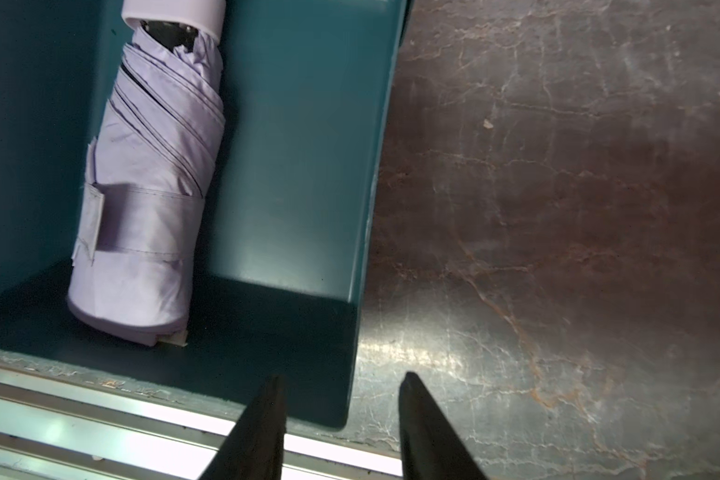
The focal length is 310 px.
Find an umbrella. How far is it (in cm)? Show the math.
Pixel: (152, 152)
Edge pixels: (90, 144), (214, 167)
Apparent size = √((214 − 90)² + (167 − 144)²) = 126 px
Physical size ≈ 6.3 cm
Depth = focal length × physical size ÷ apparent size = 310 × 6.3 ÷ 126 = 15.5 cm
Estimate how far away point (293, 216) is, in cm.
18.5
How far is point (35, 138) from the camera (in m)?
0.16
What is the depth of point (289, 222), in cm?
18.5
